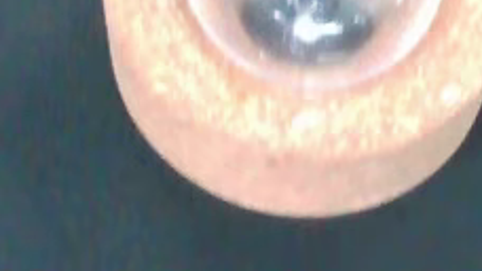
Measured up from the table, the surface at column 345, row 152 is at 27 millimeters.
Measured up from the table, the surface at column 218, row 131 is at 27 millimeters.
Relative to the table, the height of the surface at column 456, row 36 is 29 millimeters.
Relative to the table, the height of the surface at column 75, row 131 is 0 millimeters.
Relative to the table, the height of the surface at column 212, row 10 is 32 millimeters.
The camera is 239 millimeters above the table.
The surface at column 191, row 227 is 0 millimeters above the table.
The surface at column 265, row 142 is 28 millimeters above the table.
